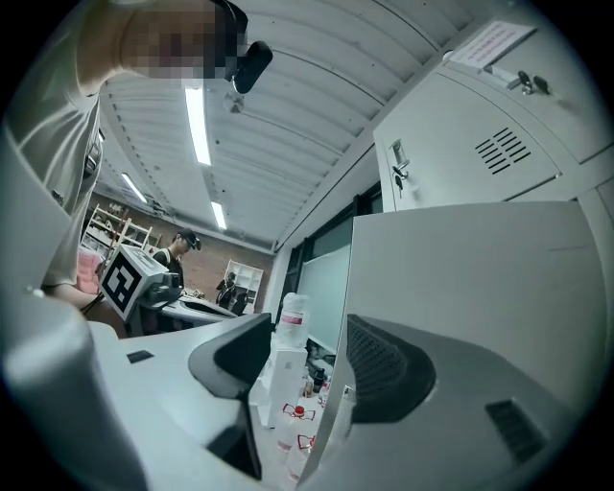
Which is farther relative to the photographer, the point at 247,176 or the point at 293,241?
the point at 293,241

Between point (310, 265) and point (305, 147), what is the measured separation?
6.459 ft

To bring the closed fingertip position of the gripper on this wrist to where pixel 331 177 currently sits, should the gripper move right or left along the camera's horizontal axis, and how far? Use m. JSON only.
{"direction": "right", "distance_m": 0.325}

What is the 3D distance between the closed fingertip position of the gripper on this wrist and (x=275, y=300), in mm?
3837

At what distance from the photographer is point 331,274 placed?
1.96 meters

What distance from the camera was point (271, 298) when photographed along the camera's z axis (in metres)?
3.58

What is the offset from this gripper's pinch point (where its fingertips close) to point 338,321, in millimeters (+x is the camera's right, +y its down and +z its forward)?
(361, 820, 1410)

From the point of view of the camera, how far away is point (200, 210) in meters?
3.22

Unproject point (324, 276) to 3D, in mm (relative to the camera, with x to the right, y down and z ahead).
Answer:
(263, 471, 2109)

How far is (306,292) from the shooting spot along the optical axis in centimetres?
253.4

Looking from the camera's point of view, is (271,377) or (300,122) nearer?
(271,377)

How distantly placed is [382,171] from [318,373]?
171.3 centimetres

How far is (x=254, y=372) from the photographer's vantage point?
0.214 ft

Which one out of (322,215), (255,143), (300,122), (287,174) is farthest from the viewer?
(322,215)

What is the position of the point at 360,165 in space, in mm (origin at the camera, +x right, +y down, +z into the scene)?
(547, -818, 1333)

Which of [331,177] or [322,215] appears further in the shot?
[322,215]

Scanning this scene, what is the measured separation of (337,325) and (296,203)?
2076 mm

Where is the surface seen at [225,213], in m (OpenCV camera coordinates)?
(-2.068, -0.807, 3.381)

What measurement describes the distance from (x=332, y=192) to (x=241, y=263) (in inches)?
146.54

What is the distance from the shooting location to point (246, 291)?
13.713 feet

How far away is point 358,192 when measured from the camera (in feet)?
5.48

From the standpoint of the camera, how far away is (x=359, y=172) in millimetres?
1404

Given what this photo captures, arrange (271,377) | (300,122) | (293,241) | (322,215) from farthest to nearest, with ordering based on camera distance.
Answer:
(293,241) → (322,215) → (300,122) → (271,377)

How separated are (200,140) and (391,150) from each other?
1.82 meters

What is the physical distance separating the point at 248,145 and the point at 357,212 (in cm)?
162.1

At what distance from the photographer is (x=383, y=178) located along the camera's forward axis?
0.32 meters

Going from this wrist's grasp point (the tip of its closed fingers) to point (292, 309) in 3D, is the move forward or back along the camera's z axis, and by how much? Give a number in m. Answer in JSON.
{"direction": "forward", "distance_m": 1.143}
